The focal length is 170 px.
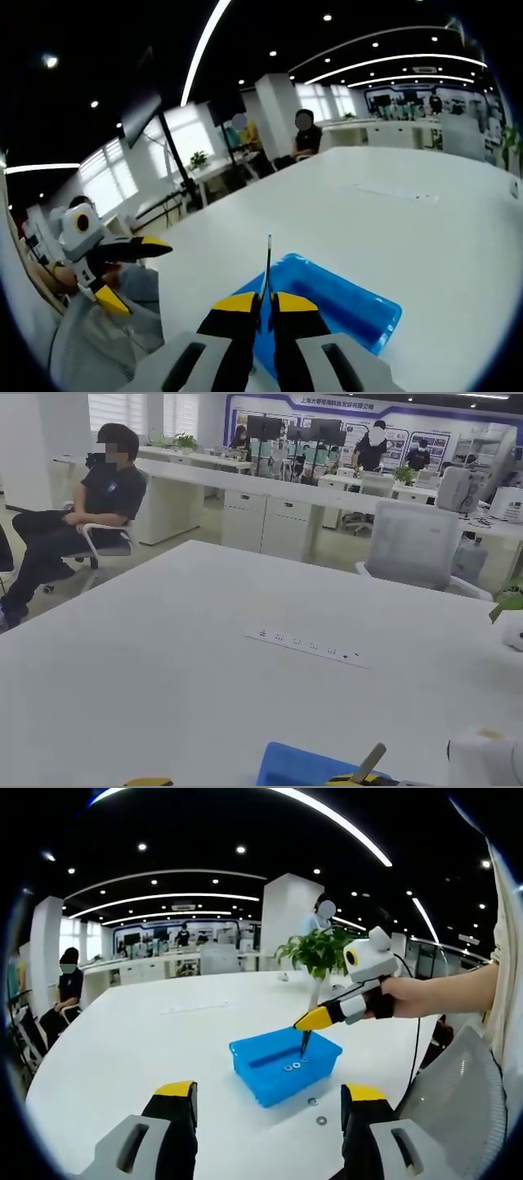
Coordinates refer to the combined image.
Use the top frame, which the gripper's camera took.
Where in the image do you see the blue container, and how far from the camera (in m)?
[360,306], 0.141 m

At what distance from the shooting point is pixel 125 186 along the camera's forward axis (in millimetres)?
3058

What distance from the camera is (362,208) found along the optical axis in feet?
1.168

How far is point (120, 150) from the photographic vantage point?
9.299 feet

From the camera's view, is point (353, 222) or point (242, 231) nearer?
point (353, 222)

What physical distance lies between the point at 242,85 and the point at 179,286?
488.2 centimetres

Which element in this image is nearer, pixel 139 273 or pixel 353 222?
pixel 353 222

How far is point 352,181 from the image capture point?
50.5 centimetres

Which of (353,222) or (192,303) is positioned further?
(353,222)

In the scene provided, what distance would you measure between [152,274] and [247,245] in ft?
2.352

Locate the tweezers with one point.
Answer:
[268, 267]

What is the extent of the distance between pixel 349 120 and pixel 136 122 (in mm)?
5143

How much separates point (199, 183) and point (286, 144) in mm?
2616

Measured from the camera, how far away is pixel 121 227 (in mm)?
2758

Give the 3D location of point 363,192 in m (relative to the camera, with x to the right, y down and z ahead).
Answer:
(0.274, -0.045, 0.414)

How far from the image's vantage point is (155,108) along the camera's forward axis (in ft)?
1.699

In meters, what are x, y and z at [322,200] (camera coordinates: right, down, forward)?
(0.160, -0.025, 0.453)

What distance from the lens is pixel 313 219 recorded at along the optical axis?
15.31 inches

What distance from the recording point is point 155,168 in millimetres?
3387
